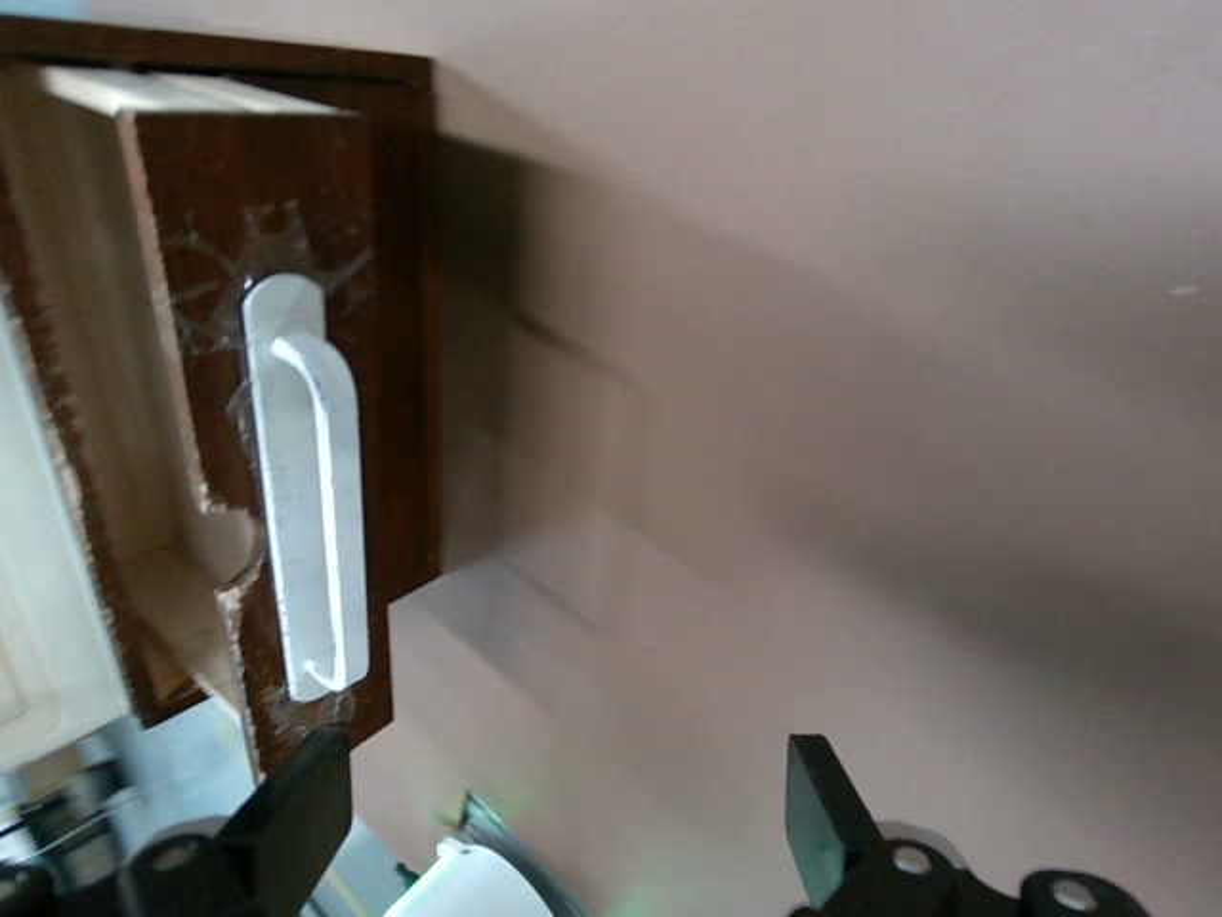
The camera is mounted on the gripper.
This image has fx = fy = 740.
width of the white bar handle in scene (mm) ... 37
